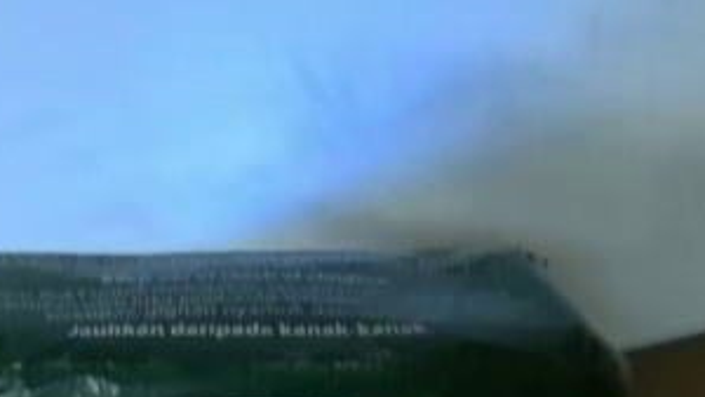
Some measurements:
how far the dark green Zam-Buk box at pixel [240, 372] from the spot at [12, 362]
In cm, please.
Approximately 1.8 cm

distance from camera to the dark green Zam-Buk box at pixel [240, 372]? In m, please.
Approximately 0.060 m

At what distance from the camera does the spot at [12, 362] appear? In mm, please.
Approximately 57 mm

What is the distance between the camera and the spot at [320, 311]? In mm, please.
Approximately 66 mm

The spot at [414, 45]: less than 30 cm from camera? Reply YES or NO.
YES

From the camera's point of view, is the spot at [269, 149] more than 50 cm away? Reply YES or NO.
NO

